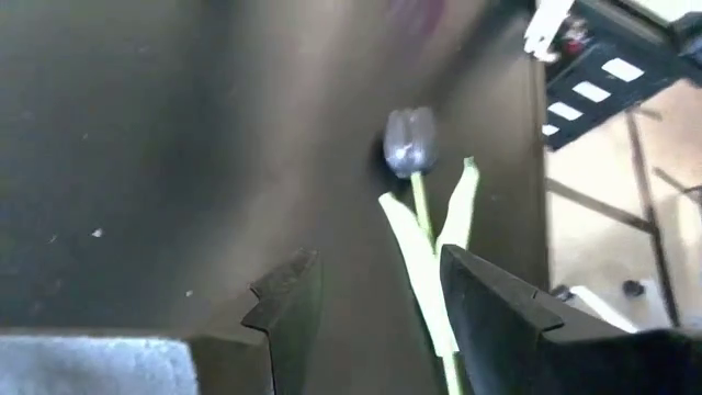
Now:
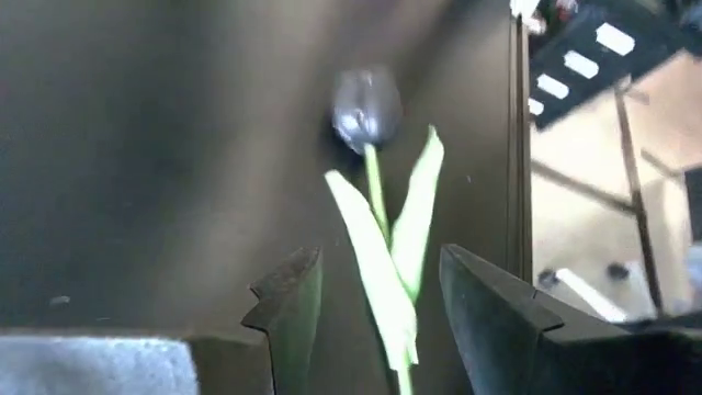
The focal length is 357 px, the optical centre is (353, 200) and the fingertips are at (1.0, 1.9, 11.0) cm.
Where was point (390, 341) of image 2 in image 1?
[434, 335]
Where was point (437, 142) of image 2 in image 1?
[471, 169]
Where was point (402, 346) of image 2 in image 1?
[446, 337]
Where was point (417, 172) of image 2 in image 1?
[455, 195]
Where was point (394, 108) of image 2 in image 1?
[434, 140]
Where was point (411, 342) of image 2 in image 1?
[454, 334]
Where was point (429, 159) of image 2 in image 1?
[465, 184]
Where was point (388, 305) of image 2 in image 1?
[435, 305]
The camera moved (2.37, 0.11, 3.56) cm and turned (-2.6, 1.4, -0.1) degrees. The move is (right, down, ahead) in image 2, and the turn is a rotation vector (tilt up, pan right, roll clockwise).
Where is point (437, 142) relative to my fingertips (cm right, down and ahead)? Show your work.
In image 1: (471, 169)
Lens distortion: small
Corrected for the turn = (471, 169) rotated by (2.6, -1.4, 0.1) degrees = (462, 153)
Shift in x = 462 - 437 = 25 px
Pixels from centre = 462 - 353 = 109 px
Depth = (focal length · move right - pixels from centre · move ahead) / shift = (357 · 2.37 - 109 · 3.56) / 25 = (846.09 - 388.04) / 25 = 458.05 / 25 = 18.3 cm
Right of the camera = (x - centre x) · depth / focal length = (437 - 353) · 18.3 / 357 = 4.3 cm
Down from the camera = (y - centre y) · depth / focal length = (142 - 200) · 18.3 / 357 = -3.0 cm
Offset = (right, down, depth) - fingertips = (4.3, -3.0, 18.3) - (1.0, 1.9, 11.0) = (3.3, -4.9, 7.3) cm
Between the fingers? no
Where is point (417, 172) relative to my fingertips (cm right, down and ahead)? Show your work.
In image 1: (455, 195)
Lens distortion: small
Corrected for the turn = (455, 195) rotated by (2.6, -1.4, 0.1) degrees = (446, 179)
Shift in x = 446 - 417 = 29 px
Pixels from centre = 446 - 353 = 93 px
Depth = (focal length · move right - pixels from centre · move ahead) / shift = (357 · 2.37 - 93 · 3.56) / 29 = (846.09 - 331.08) / 29 = 515.01 / 29 = 17.8 cm
Right of the camera = (x - centre x) · depth / focal length = (417 - 353) · 17.8 / 357 = 3.2 cm
Down from the camera = (y - centre y) · depth / focal length = (172 - 200) · 17.8 / 357 = -1.4 cm
Offset = (right, down, depth) - fingertips = (3.2, -1.4, 17.8) - (1.0, 1.9, 11.0) = (2.2, -3.3, 6.8) cm
Between the fingers? no
